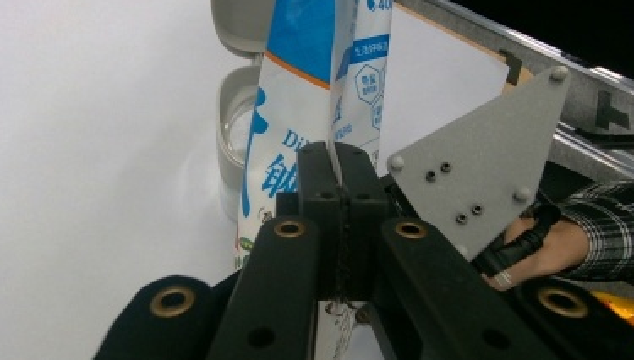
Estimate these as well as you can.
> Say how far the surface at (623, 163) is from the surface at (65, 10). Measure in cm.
164.2 cm
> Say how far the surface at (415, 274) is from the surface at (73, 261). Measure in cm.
27.4 cm
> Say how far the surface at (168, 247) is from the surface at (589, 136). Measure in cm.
154.6 cm
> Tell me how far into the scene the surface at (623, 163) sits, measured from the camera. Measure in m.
1.319 m
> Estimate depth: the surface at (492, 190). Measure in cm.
14.9 cm
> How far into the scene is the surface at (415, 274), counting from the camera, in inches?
2.6 in
